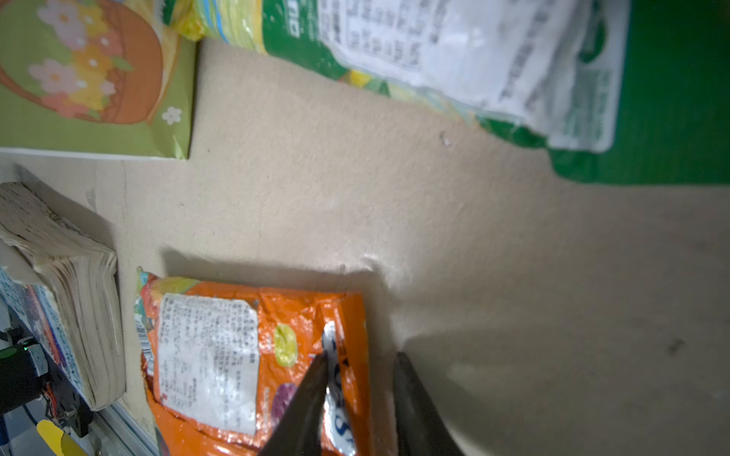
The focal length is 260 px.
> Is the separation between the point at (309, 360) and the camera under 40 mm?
No
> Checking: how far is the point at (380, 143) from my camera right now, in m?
0.087 m
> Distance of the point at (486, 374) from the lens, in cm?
8.3 cm
